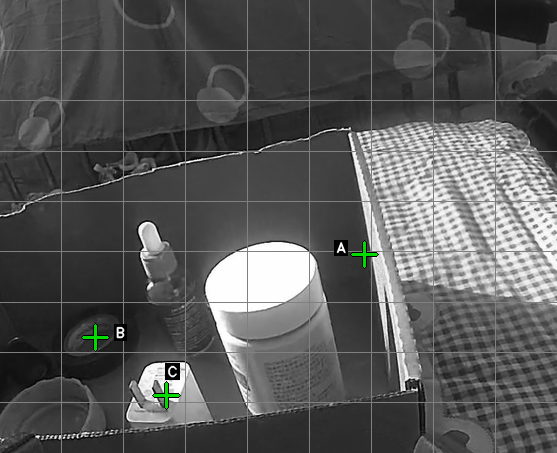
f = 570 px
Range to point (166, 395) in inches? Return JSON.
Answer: {"estimate_in": 10.8}
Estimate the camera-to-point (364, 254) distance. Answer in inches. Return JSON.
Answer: {"estimate_in": 14.8}
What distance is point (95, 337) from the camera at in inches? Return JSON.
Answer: {"estimate_in": 15.4}
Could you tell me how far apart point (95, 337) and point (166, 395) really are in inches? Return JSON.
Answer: {"estimate_in": 5.4}
